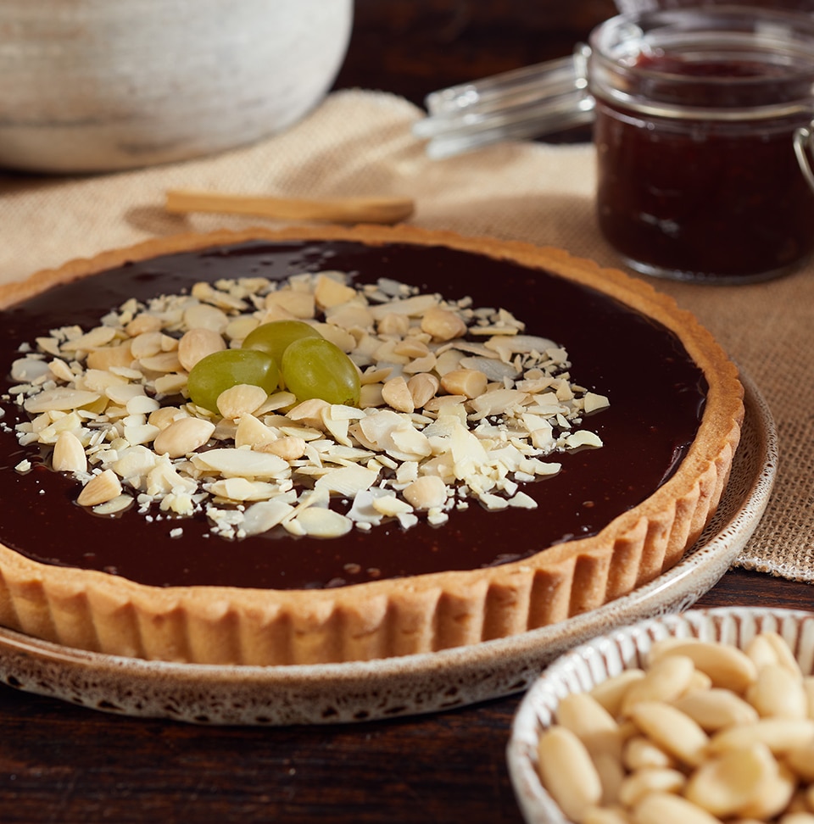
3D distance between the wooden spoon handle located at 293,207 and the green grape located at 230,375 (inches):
8
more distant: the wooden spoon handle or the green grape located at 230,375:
wooden spoon handle
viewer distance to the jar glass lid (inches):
26
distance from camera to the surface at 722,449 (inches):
18
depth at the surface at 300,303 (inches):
21
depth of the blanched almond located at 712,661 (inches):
15
